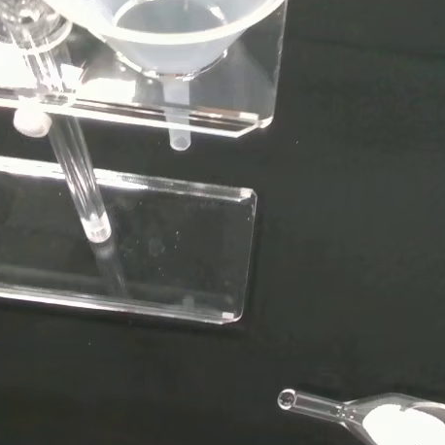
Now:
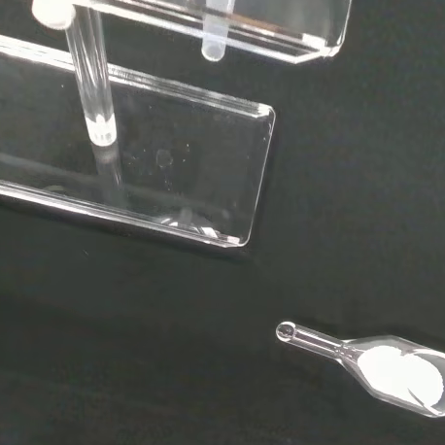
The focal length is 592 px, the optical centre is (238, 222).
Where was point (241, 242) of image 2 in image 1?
[235, 316]
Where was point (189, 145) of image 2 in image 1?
[180, 232]
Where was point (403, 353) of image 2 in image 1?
[403, 408]
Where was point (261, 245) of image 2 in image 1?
[256, 317]
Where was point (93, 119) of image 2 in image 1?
[88, 219]
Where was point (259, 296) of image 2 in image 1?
[259, 368]
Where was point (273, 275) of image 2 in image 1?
[270, 345]
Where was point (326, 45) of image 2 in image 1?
[259, 118]
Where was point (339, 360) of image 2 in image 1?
[343, 423]
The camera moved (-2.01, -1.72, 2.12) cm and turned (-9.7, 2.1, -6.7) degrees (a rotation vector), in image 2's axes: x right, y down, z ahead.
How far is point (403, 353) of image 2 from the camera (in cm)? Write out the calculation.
Same point in image 1: (403, 408)
Lens distortion: small
With the camera's turn undone = (403, 408) rotated by (9.7, -2.1, 6.7) degrees = (358, 317)
Shift in x = 358 − 403 = -45 px
Pixels from centre = 358 − 238 = 120 px
Depth = (focal length × move right − pixels from centre × move ahead) ÷ shift = (592 × (-2.01) − 120 × 2.12) ÷ (-45) = (-1189.92 − 254.4) ÷ (-45) = -1444.32 ÷ (-45) = 32.1 cm
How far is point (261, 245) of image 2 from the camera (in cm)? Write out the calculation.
Same point in image 1: (256, 317)
Lens distortion: small
With the camera's turn undone = (256, 317) rotated by (9.7, -2.1, 6.7) degrees = (229, 216)
Shift in x = 229 − 261 = -32 px
Pixels from centre = 229 − 238 = -9 px
Depth = (focal length × move right − pixels from centre × move ahead) ÷ shift = (592 × (-2.01) − (-9) × 2.12) ÷ (-32) = (-1189.92 − (-19.08)) ÷ (-32) = -1170.84 ÷ (-32) = 36.6 cm
